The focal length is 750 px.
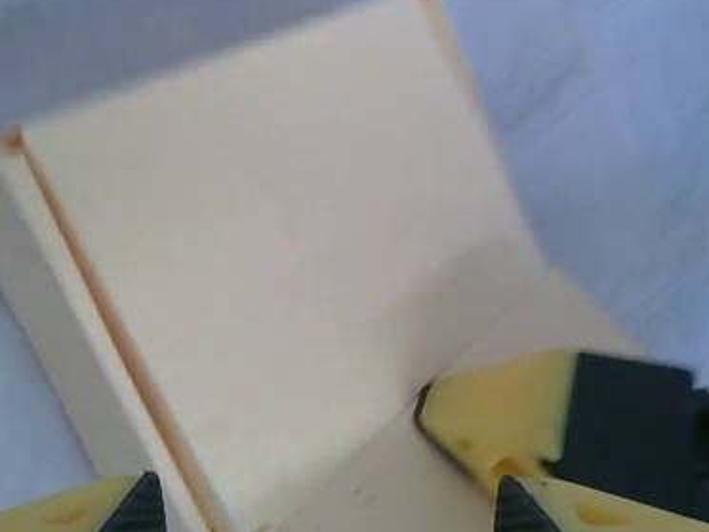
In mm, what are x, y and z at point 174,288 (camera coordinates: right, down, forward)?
(-39, 5, 161)

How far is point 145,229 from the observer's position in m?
0.158

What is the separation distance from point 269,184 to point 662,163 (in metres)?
0.327

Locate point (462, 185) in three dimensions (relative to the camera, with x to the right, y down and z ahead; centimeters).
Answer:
(3.3, -2.5, 22.9)

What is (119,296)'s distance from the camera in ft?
0.500

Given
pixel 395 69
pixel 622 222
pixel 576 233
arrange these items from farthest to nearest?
1. pixel 622 222
2. pixel 576 233
3. pixel 395 69

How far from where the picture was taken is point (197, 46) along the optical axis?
22.4cm

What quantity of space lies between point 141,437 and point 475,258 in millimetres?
113

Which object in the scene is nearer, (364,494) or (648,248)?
(364,494)

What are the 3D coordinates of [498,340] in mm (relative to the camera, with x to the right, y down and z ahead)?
(42, 22, 223)

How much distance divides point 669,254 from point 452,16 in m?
0.209

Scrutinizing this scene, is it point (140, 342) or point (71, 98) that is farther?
point (71, 98)

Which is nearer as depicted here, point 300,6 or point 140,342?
point 140,342

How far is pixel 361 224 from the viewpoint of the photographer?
0.654 ft

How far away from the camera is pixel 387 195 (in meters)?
0.207

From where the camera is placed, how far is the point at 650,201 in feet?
1.392

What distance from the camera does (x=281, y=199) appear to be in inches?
7.20

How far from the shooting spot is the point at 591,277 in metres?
0.373

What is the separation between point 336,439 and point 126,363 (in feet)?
0.181

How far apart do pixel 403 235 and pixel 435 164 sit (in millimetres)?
27

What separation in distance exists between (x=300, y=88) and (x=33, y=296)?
0.083 m

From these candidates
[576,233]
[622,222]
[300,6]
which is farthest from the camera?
[622,222]

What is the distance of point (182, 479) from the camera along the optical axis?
163 mm
